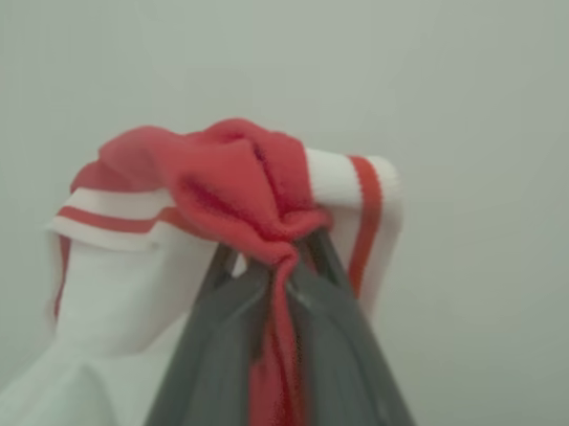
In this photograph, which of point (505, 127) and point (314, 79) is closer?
point (314, 79)

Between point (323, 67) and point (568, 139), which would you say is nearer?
point (323, 67)

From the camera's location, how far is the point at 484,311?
0.638m

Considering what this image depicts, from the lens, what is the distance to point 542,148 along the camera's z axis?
58.9 cm

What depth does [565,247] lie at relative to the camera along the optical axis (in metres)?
0.637

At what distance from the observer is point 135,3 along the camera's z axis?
0.409 m

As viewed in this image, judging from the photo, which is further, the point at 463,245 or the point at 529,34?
the point at 463,245

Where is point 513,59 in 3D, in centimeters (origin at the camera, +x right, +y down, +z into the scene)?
(24.0, -16.2, 53.6)

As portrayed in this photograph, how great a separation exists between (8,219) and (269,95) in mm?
283

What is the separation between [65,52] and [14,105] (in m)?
0.066

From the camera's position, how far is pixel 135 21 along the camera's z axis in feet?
1.359

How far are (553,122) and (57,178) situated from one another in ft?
1.747

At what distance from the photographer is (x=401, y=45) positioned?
49.5cm

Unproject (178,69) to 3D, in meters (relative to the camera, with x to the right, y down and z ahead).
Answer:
(-0.093, -0.126, 0.437)

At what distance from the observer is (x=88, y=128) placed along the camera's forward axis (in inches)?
17.46

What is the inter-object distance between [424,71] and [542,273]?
29.8 centimetres

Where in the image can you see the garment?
(221, 179)

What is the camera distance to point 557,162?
0.599 m
